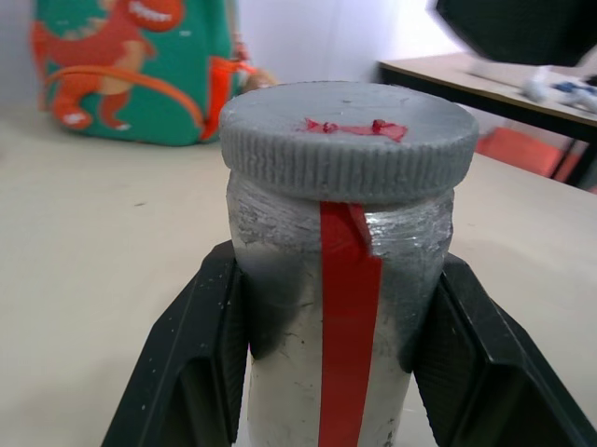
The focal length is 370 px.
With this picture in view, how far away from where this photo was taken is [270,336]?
0.074 metres

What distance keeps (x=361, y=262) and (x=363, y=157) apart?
1.7cm

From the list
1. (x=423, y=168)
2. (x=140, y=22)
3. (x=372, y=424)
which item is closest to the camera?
(x=423, y=168)

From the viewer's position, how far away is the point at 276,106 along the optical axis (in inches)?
2.82

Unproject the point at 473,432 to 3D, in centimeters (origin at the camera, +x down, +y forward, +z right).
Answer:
(3.7, 6.4, 3.1)

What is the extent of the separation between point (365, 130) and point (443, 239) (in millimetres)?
25

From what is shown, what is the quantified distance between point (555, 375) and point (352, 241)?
0.041 meters

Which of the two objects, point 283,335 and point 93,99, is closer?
point 283,335

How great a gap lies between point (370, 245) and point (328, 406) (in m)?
0.039

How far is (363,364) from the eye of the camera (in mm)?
71

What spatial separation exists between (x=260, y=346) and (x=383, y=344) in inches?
1.02

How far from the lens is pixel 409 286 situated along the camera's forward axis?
0.214 ft

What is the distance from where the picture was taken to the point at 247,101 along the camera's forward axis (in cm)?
7.4

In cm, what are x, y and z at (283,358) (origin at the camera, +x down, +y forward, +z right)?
(2.8, 7.4, -0.3)

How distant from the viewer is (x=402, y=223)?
0.061 meters

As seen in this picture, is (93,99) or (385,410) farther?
(93,99)

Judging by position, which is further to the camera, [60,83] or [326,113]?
[60,83]

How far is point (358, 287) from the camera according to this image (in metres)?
0.062

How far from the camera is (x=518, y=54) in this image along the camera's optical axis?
0.104m

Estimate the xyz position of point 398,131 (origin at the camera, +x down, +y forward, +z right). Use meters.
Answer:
(-0.015, 0.061, 0.017)

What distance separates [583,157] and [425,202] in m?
1.117

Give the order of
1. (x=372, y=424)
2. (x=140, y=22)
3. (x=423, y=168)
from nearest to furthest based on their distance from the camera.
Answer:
1. (x=423, y=168)
2. (x=372, y=424)
3. (x=140, y=22)

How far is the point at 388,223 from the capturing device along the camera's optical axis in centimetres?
6.0
